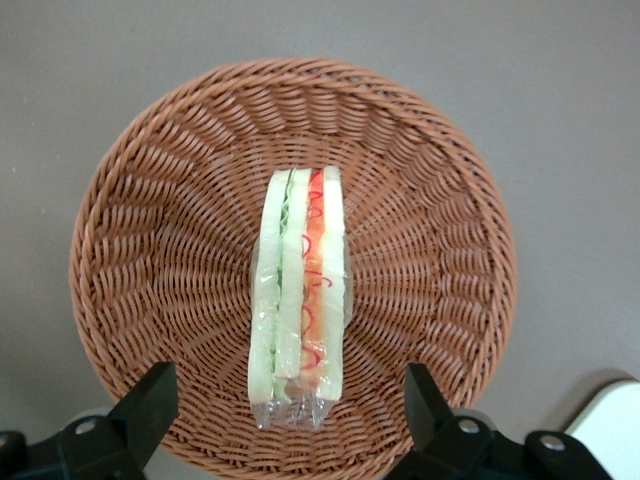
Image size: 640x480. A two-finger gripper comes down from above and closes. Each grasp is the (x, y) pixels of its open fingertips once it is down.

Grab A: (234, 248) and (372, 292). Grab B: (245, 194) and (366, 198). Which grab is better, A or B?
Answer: A

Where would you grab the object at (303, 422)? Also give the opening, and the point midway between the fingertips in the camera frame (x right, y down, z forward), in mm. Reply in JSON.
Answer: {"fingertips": [[235, 281], [367, 285]], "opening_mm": 74, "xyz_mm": [-12, 21, 217]}

